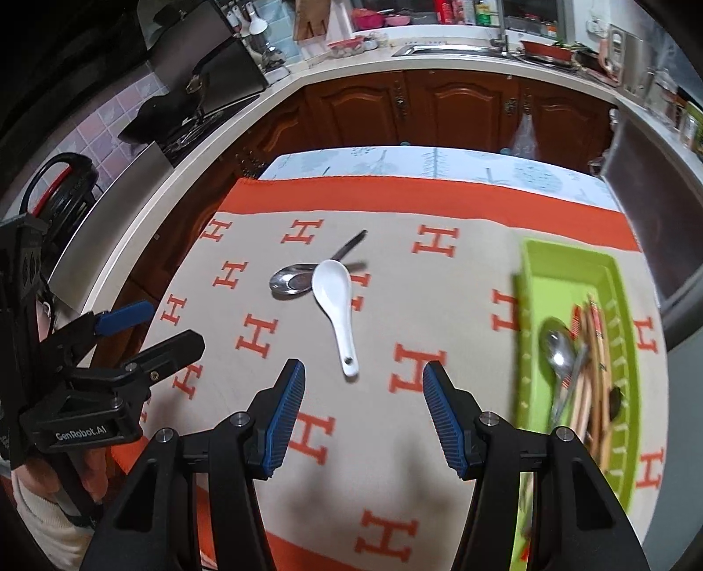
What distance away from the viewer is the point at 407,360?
231 mm

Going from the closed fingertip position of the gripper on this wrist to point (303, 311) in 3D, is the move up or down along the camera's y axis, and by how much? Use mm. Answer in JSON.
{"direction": "up", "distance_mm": 26}

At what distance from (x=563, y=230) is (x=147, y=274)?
660 millimetres

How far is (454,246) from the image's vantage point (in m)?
0.281

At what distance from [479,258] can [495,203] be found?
10.2cm

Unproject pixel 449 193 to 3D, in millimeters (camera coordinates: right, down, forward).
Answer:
(115, -144, 328)

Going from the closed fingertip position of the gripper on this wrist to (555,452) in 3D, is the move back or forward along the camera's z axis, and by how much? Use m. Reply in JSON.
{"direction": "back", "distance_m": 0.074}

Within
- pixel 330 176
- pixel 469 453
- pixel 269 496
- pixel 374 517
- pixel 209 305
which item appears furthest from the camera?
pixel 330 176

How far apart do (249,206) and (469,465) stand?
46.1cm

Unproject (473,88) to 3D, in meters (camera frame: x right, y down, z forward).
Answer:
(0.344, -0.665, 0.590)

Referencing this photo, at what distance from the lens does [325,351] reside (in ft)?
0.822

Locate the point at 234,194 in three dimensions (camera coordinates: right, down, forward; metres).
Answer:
(-0.233, -0.193, 0.422)

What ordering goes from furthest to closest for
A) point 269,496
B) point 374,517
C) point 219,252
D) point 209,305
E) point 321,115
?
point 321,115 > point 219,252 > point 209,305 > point 269,496 > point 374,517

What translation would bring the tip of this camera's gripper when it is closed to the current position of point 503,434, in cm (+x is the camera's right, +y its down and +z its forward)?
(4.1, 0.3, -6.3)

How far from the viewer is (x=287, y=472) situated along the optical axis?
0.645ft

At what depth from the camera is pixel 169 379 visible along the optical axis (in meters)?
0.270

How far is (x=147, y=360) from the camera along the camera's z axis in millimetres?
101

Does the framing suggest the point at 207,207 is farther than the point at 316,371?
Yes

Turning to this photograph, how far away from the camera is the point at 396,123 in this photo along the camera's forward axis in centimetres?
77.5

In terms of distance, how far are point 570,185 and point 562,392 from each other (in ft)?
1.118

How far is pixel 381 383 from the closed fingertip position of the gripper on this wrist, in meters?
0.103

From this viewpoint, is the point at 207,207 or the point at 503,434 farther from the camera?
the point at 207,207

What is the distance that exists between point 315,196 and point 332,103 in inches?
25.73

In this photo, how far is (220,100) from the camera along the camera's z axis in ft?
2.202

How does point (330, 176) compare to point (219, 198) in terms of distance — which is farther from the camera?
point (219, 198)

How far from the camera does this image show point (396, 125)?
78.5 centimetres

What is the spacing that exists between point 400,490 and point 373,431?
0.056 metres
